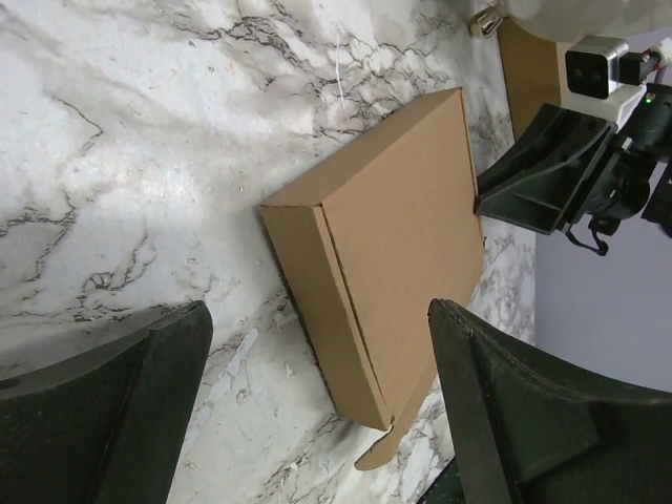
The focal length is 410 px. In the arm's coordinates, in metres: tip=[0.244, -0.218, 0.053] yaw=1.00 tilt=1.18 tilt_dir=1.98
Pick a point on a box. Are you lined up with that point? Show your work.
Box: at (376, 235)
Spot straight below the gripper: (237, 301)
Gap right in the image ≈ 0.058 m
Gap up in the image ≈ 0.029 m
Image right, in the arm's axes = (cos(yaw), sin(yaw)) = (cos(1.00), sin(1.00)) = (0.540, 0.841)
Image up, in the arm's axes = (-sin(yaw), cos(yaw)) = (-0.841, 0.540)
Move = gap right × image right + gap up × image up = 0.058 × (0.540, 0.841) + 0.029 × (-0.841, 0.540) = (0.007, 0.064) m
Target = tip + move = (0.244, -0.218) + (0.007, 0.064) = (0.251, -0.154) m
Distance to move = √(0.007² + 0.064²) = 0.064 m
Lined up (within 0.02 m)? 0.064 ≥ 0.02, so no
